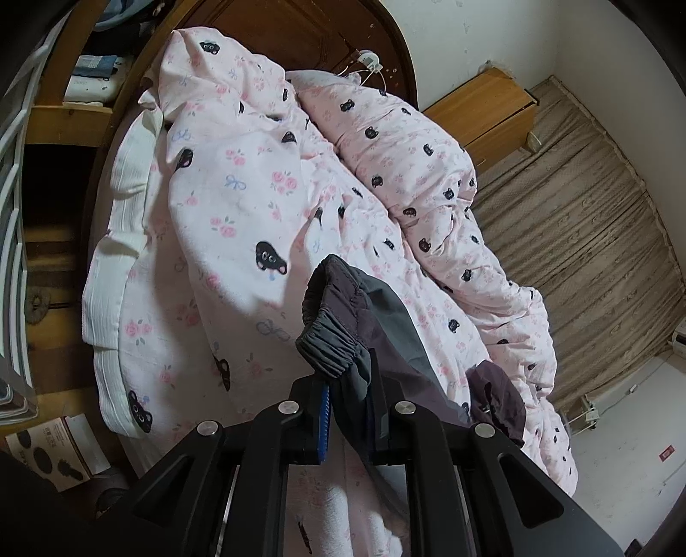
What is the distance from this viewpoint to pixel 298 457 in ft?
0.212

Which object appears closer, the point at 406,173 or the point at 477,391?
the point at 477,391

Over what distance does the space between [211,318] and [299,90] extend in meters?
0.675

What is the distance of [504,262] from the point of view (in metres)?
1.892

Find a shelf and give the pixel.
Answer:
(86, 107)

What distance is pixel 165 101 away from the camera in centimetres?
18.3

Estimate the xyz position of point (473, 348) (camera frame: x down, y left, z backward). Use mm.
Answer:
(126, -274, -503)

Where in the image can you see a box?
(56, 449)

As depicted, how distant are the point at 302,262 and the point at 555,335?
234.3cm

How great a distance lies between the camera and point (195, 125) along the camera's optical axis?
180mm

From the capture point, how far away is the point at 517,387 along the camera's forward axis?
1.681ft

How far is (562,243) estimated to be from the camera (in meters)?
1.590

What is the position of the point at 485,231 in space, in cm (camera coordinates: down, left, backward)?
(-49.1, -119.3, -195.7)

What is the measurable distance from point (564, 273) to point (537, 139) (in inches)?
44.92

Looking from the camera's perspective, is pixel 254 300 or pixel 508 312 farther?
pixel 508 312

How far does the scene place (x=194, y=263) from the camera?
0.519 ft

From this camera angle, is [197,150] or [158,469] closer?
[158,469]

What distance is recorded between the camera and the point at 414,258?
54.7cm
